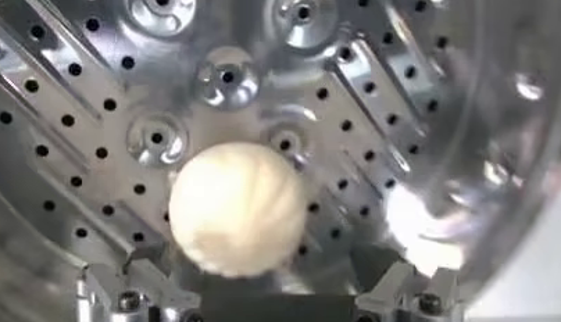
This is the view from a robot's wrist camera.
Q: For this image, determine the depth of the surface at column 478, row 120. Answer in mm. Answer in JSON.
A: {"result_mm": 264}
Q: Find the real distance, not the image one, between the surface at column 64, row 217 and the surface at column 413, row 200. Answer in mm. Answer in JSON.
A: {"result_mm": 209}
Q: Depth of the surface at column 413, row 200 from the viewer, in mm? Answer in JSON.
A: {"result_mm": 290}
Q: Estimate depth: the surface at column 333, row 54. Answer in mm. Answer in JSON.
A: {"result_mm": 247}
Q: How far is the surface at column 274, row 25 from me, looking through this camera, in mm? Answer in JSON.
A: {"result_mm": 234}
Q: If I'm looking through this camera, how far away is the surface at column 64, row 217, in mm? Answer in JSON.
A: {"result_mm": 252}
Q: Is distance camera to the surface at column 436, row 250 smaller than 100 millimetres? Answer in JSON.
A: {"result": false}
